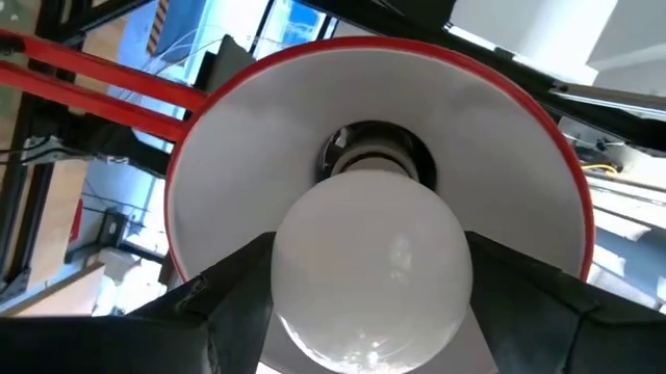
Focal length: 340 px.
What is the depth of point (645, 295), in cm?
108.7
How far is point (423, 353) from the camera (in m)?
0.085
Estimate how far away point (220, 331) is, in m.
0.064
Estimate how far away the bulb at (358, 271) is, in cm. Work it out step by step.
Physical span ~ 5.3 cm
Edge pixels: (272, 271), (470, 271)
Span in the image = 470 - 272 = 198 px
Distance = focal length * physical span / span in the image = 340 * 5.3 / 198 = 9.1 cm
